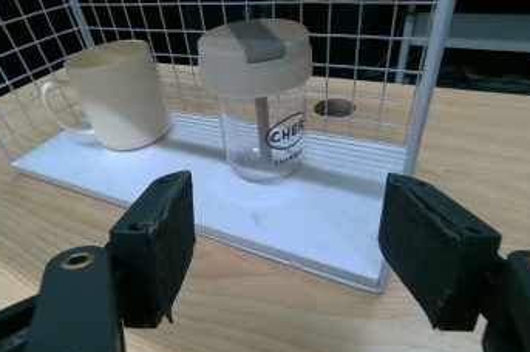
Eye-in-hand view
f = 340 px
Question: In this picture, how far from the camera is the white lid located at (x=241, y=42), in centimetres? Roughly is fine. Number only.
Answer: 22

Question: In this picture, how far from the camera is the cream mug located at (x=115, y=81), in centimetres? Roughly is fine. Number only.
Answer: 30

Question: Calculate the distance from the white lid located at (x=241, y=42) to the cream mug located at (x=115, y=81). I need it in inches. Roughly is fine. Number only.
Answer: 6

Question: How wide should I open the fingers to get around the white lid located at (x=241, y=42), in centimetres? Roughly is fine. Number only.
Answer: 8

